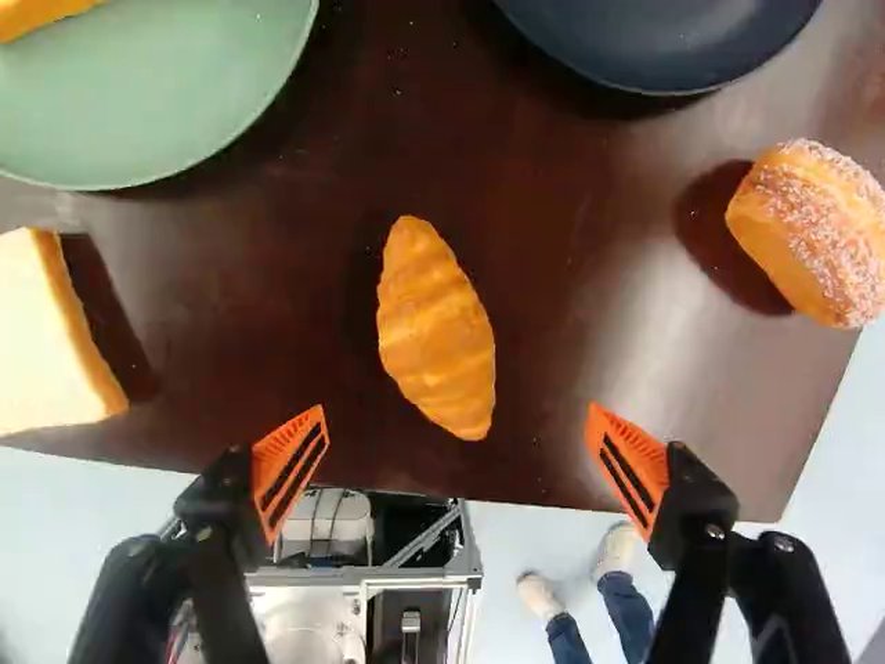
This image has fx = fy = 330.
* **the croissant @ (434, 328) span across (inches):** 2.6
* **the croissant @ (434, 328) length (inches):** 4.5
